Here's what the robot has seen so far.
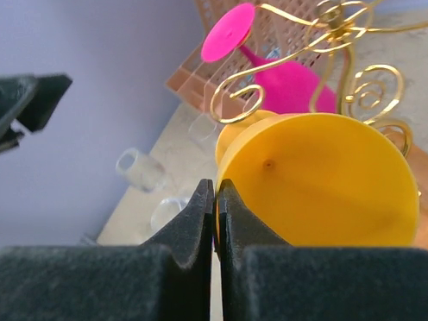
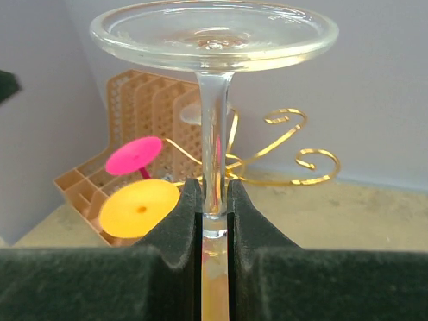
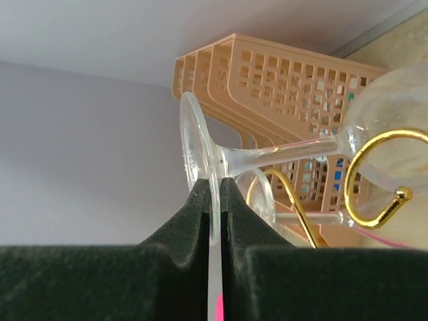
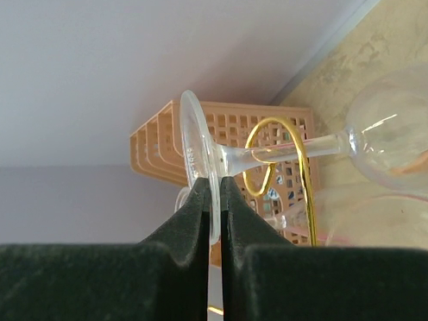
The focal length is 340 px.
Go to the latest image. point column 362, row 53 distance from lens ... 20.5 inches
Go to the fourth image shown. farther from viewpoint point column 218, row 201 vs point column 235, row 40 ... point column 235, row 40
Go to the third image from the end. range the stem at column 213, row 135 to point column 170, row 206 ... 8.2 inches
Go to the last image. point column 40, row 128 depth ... 27.5 inches
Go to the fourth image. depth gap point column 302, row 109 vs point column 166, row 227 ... 20.7 inches
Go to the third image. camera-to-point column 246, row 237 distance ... 3.3 inches
